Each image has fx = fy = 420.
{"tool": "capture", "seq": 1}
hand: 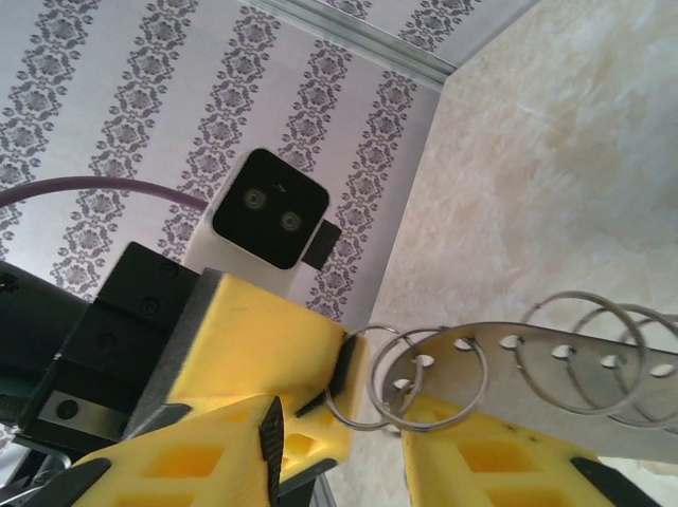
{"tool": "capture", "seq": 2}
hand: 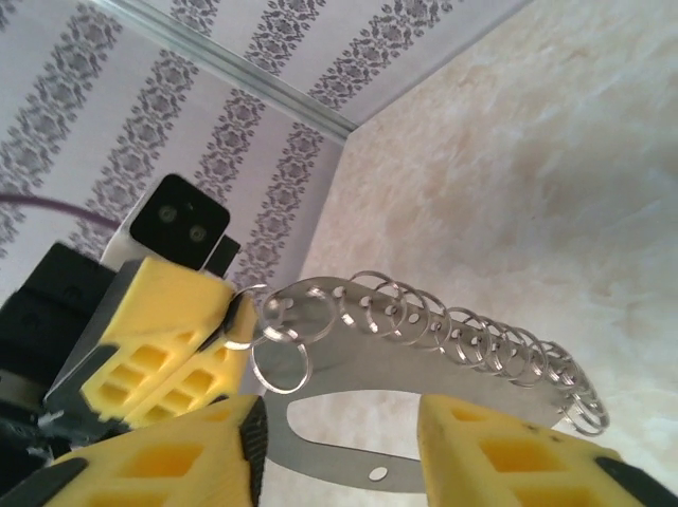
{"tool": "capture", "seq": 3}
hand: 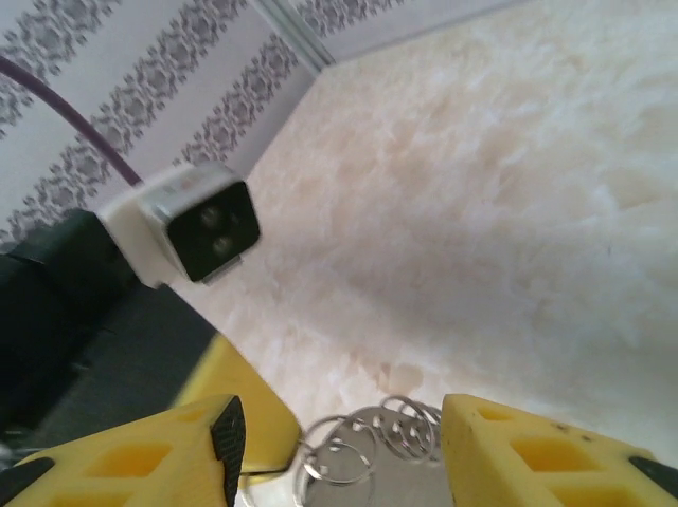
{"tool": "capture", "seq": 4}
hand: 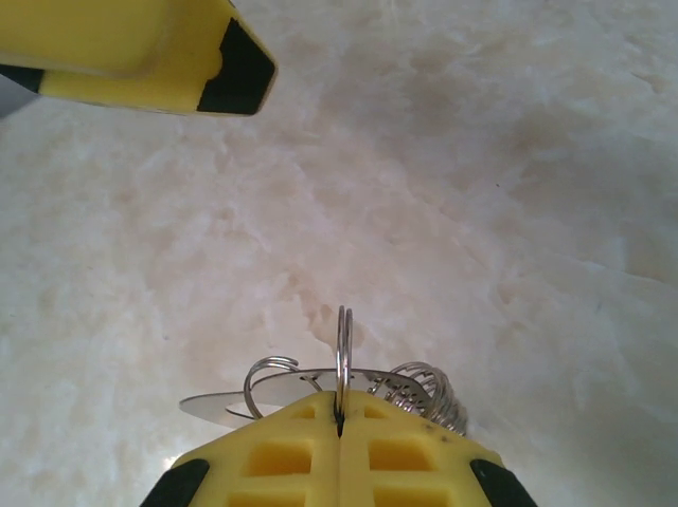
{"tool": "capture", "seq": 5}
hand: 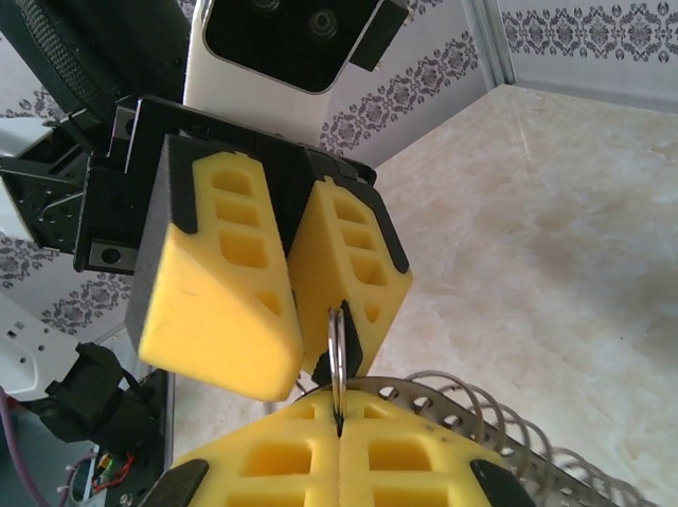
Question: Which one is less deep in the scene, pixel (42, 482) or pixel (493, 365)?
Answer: Pixel (493, 365).

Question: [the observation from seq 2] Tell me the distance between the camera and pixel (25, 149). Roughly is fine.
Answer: 641 millimeters.

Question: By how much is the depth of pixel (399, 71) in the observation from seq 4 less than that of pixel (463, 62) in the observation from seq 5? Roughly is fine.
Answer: 362 millimeters.

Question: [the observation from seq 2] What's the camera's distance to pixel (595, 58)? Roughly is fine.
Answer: 332 millimeters.

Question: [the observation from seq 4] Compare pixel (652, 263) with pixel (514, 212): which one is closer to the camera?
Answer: Pixel (652, 263).

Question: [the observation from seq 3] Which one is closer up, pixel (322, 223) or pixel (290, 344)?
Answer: Pixel (290, 344).

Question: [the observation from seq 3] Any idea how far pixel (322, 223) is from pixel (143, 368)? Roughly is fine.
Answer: 376 millimeters.

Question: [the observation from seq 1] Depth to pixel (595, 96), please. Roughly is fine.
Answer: 349 millimeters.

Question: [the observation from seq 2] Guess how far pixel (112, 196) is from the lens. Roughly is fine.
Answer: 691 millimeters.

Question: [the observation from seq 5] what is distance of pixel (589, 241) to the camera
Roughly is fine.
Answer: 410 millimeters.

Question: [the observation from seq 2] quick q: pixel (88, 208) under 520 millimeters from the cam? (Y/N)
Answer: N.

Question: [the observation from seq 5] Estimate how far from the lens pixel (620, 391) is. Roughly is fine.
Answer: 302 millimeters.

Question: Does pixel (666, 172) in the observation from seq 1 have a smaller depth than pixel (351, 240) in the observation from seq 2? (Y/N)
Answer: Y.

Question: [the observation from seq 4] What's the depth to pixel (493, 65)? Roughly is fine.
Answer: 372 millimeters.

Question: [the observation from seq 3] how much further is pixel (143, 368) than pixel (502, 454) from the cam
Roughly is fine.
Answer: 56 millimeters.

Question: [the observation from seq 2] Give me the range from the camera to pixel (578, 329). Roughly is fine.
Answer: 260 millimeters.

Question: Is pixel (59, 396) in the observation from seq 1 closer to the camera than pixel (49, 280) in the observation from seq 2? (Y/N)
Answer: Y.

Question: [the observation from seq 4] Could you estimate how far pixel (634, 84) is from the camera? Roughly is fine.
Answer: 324 millimeters.

